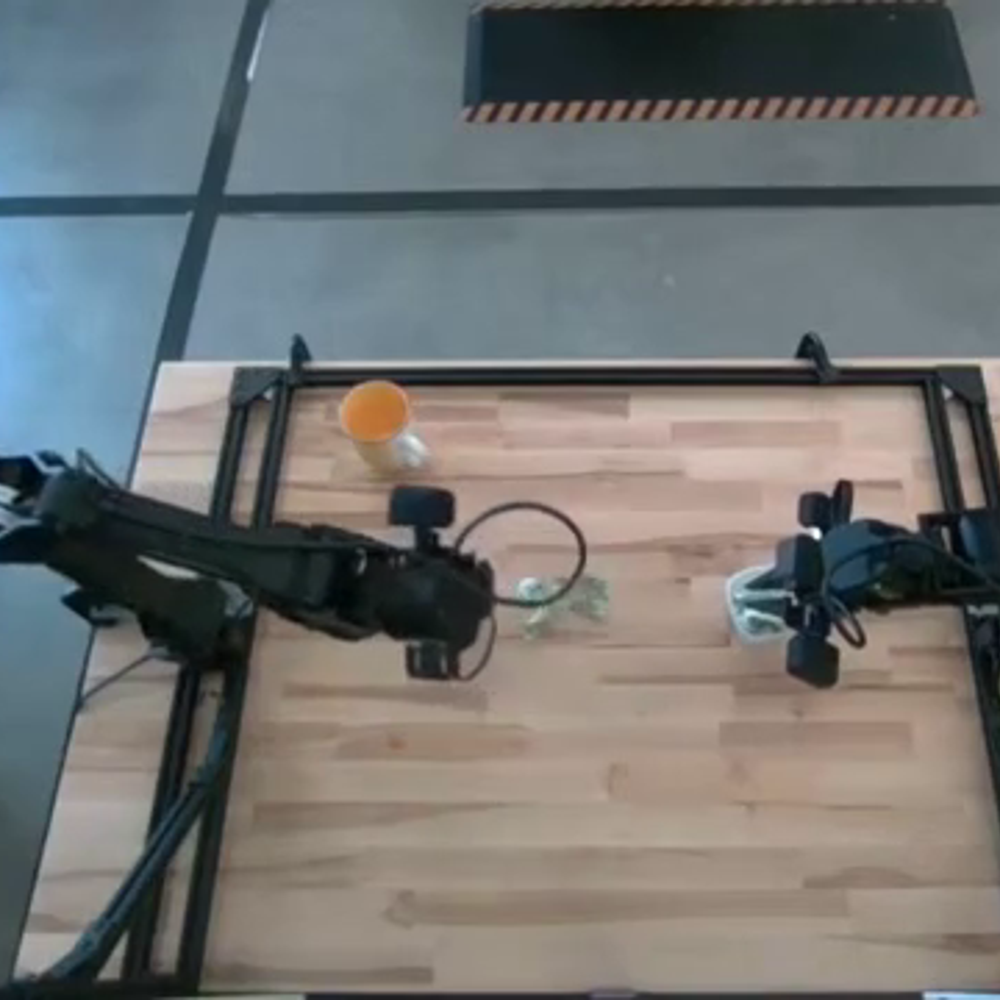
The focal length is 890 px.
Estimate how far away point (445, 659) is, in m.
0.846
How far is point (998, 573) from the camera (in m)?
0.729
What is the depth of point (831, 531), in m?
0.879
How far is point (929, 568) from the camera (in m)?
0.750
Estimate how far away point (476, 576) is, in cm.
80.2
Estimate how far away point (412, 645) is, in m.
0.857
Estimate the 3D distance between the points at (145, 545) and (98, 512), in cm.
4.2
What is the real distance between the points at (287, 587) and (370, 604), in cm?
6.8
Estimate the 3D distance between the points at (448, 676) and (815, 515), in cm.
39.1
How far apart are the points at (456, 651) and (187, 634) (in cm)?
27.4
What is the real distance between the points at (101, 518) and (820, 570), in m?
0.598
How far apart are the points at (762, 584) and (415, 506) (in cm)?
36.3
